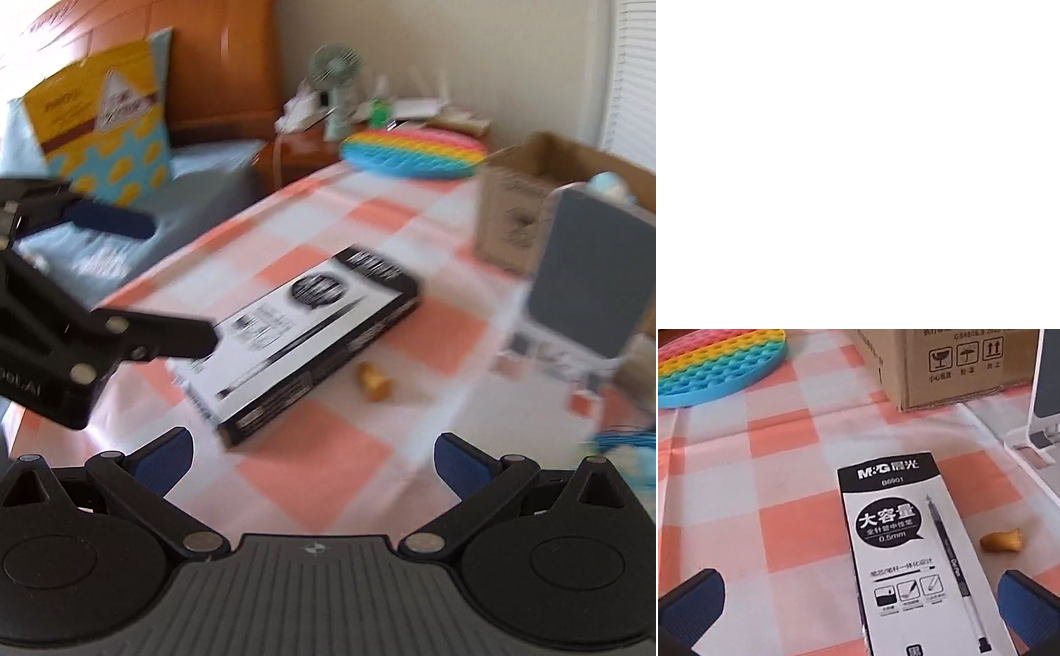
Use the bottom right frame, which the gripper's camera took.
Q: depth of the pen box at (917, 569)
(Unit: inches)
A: Roughly 8.2 in from the viewpoint.
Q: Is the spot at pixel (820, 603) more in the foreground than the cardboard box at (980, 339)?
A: Yes.
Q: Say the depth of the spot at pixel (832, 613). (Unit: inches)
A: 8.6 in or so.
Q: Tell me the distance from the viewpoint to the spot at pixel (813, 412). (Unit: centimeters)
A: 36.3 cm.
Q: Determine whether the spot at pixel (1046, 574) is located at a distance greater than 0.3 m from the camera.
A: No.
